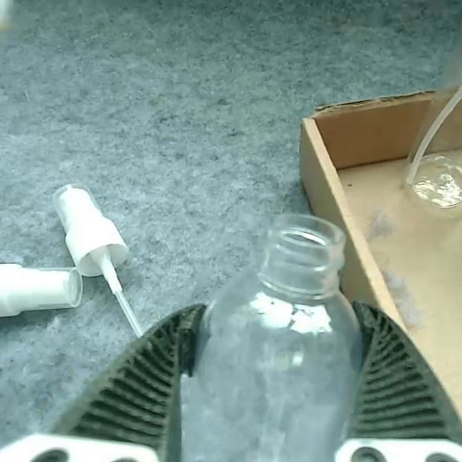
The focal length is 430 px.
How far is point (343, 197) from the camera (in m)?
0.172
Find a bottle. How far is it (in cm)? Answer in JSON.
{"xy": [280, 351], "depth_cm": 9.1}
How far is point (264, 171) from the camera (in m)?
0.233
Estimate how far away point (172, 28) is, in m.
0.299
